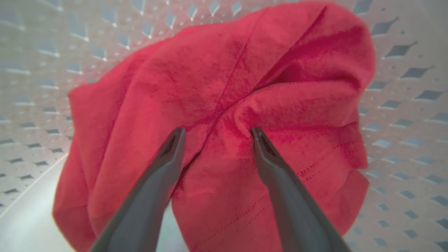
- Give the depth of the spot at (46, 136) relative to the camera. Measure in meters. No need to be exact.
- 0.09 meters
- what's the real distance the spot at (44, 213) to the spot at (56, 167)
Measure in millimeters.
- 40 millimeters
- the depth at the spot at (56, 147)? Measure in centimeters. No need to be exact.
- 10 centimeters
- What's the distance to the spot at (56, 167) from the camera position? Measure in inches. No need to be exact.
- 5 inches
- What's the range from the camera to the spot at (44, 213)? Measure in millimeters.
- 120 millimeters
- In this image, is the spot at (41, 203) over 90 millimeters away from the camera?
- yes
